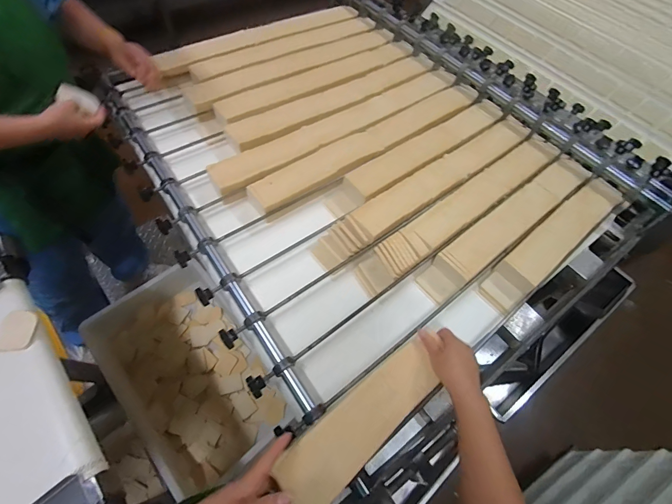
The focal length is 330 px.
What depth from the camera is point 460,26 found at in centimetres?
121.9

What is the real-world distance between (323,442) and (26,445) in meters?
0.502

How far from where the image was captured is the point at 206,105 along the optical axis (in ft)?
2.826

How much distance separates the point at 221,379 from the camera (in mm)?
1105

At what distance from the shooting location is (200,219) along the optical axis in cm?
72.1

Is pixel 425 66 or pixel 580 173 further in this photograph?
pixel 425 66

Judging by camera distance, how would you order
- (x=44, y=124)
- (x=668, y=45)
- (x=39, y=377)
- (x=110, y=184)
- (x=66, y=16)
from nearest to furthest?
1. (x=39, y=377)
2. (x=44, y=124)
3. (x=66, y=16)
4. (x=110, y=184)
5. (x=668, y=45)

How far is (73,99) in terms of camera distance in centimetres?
72.1

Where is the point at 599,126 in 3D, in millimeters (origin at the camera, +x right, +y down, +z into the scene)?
(750, -357, 963)

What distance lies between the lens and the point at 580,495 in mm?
1111

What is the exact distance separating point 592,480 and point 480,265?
1056mm

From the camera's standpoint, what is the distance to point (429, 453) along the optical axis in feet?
1.820

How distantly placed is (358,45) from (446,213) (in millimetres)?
673

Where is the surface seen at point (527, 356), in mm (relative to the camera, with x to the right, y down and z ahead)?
(942, 514, 1658)

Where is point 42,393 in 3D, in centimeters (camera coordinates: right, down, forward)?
(-50.8, 24.4, 56.9)

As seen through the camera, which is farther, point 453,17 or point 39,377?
point 453,17

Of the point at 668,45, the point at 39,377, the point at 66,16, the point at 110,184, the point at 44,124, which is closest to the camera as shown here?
the point at 39,377

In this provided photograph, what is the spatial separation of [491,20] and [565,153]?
82.0 cm

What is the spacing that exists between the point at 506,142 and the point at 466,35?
0.564 meters

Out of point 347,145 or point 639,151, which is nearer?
point 347,145

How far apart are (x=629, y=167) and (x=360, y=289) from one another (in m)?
0.823

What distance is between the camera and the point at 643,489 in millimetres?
963

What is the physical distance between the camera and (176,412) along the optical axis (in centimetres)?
102.6
